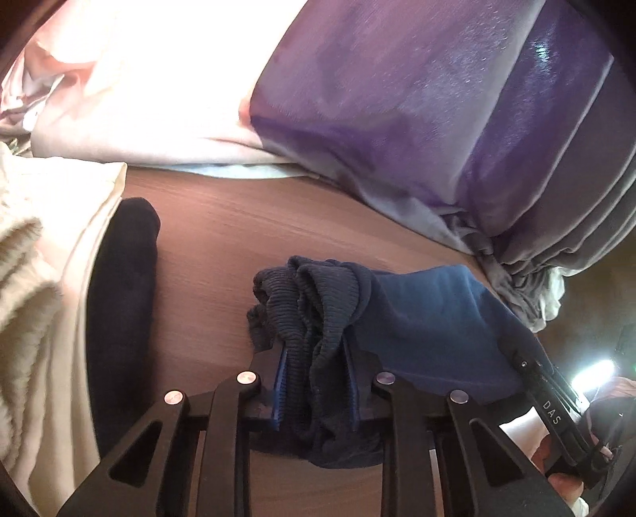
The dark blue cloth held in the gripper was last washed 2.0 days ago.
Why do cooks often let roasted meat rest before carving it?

Resting helps the meat hold on to its juices, so less runs out when it is cut.

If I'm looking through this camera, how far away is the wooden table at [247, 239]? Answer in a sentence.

I'd say 21.4 centimetres.

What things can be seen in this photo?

Several pieces of fabric in dark blue, black, cream, purple-grey and pale pink lie on a wood-grain surface, with a black gripper in front and part of a hand and a bright light at the right.

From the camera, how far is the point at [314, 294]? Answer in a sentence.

The camera is 10.5 centimetres from the point at [314, 294].

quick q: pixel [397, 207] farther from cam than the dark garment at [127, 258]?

yes

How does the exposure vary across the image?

The pale fabric at the top left and the light at the right are blown out, while the dark cloth in the middle is much dimmer.

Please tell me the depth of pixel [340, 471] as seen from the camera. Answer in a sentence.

It's roughly 13.2 centimetres from the lens.

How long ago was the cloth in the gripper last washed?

2.0 days ago

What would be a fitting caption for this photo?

A black gripper closes around a bunched-up dark blue cloth on a wooden surface.

